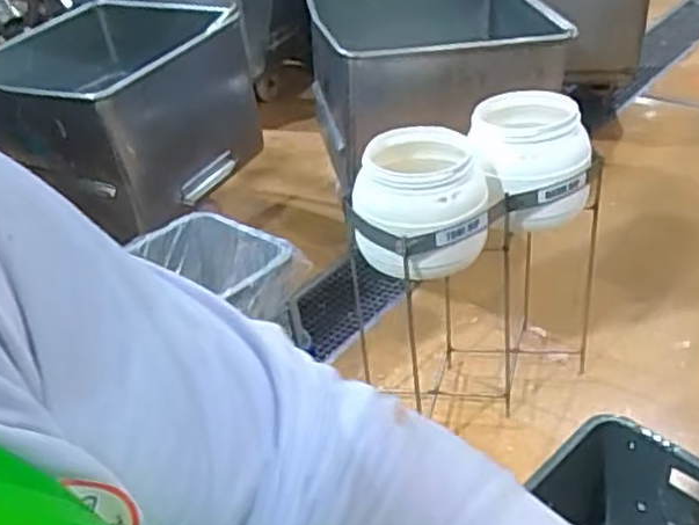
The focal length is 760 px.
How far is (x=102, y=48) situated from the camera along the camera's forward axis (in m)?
2.698

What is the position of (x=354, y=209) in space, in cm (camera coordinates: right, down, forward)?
(0.9, -10.6, 151.8)

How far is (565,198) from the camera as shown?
5.120ft

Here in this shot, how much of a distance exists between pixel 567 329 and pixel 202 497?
182.9cm

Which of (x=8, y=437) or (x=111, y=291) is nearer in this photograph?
(x=8, y=437)

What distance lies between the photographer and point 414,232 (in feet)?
4.702

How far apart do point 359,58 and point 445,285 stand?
0.672 m

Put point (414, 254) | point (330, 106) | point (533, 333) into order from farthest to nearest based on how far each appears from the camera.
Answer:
point (330, 106) → point (533, 333) → point (414, 254)

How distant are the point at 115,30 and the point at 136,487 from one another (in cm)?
269.8

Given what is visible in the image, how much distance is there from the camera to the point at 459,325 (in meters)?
2.124

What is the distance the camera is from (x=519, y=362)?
1.935m

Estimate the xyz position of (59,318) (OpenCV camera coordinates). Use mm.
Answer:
(-84, 16, 221)

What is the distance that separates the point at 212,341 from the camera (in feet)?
0.970

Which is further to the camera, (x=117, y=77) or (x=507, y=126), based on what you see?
(x=117, y=77)

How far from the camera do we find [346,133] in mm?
2149

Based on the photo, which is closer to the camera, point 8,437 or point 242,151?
point 8,437

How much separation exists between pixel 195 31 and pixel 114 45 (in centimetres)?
38.1

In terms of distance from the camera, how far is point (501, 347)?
6.631 ft

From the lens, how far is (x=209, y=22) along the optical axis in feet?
7.889

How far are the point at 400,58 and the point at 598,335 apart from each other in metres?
0.916

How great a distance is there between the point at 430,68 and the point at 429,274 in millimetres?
814

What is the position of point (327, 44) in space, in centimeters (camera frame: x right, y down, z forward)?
(-6.2, -61.0, 213.6)

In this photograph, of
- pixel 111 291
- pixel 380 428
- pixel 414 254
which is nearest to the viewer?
pixel 111 291
